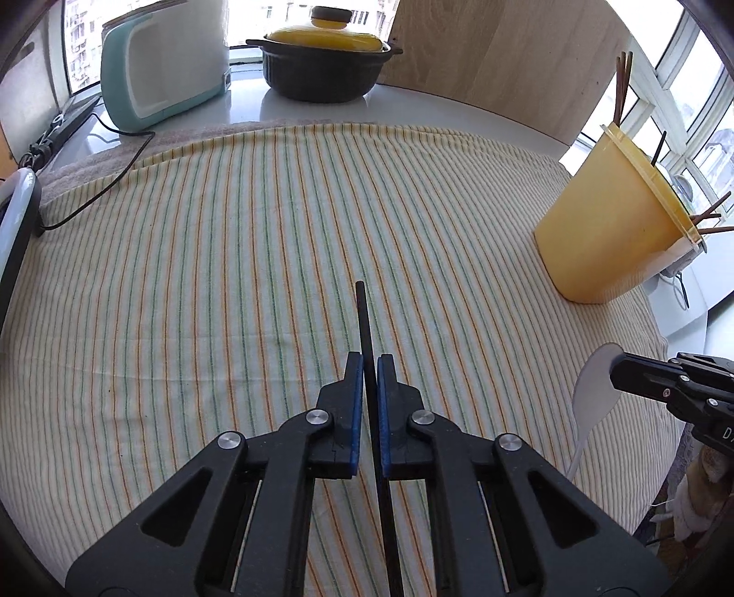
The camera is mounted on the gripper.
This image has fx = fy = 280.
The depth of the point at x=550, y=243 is 21.8 centimetres.
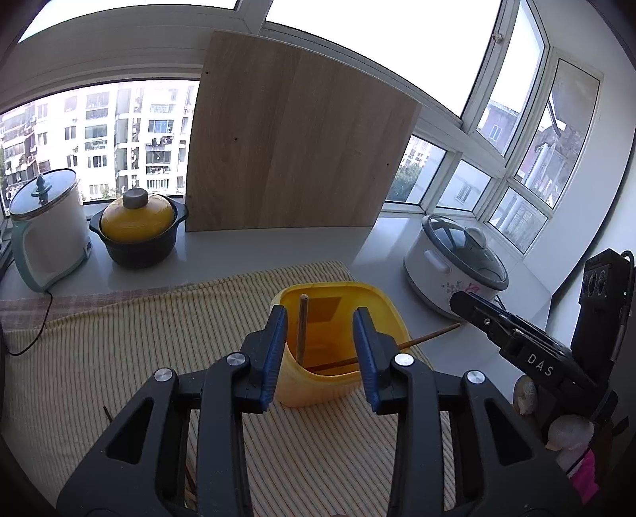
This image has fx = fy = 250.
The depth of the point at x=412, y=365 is 7.4 centimetres.
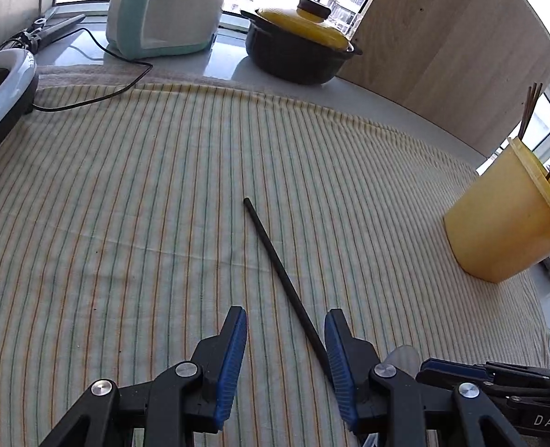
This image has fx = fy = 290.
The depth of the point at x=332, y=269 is 20.6 centimetres.
